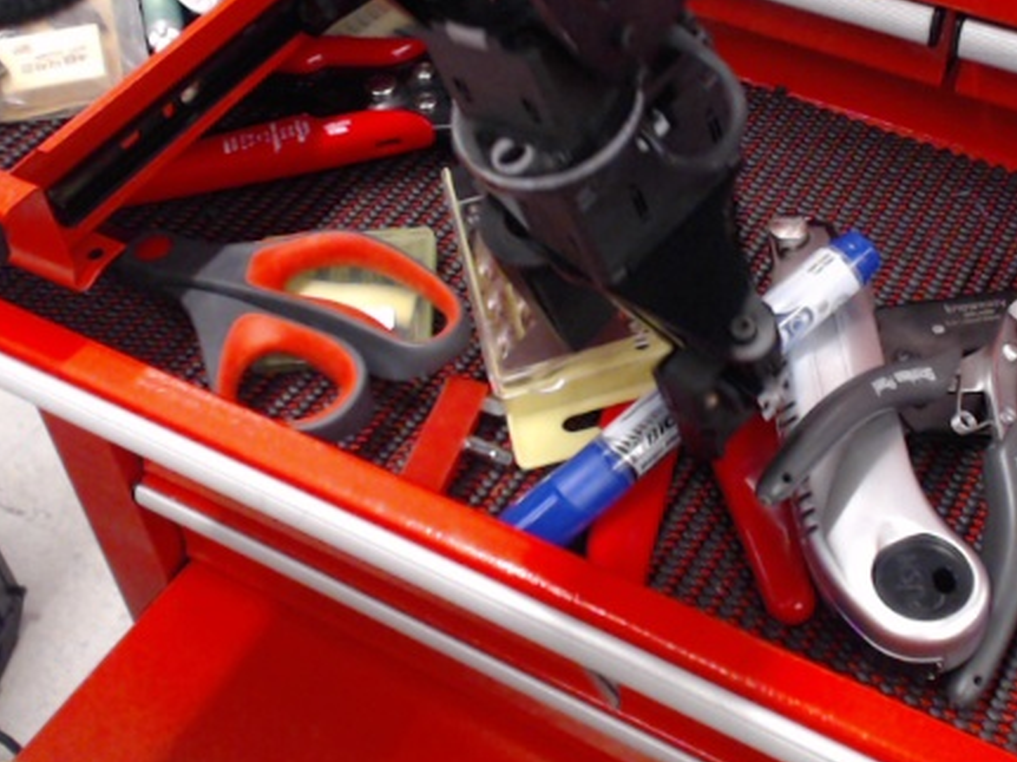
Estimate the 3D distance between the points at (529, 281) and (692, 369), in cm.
6.8
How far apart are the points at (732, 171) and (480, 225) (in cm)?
6.7
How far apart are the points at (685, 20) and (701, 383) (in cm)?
8.2
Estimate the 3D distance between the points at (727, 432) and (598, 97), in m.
0.12
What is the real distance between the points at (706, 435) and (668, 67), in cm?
9.2
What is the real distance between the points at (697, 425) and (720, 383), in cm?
1.6
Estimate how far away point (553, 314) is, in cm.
38.6
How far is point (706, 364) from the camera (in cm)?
31.7
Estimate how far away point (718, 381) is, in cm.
31.7
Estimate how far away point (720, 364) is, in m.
0.31
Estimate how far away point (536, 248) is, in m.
0.36
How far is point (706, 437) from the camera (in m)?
0.34
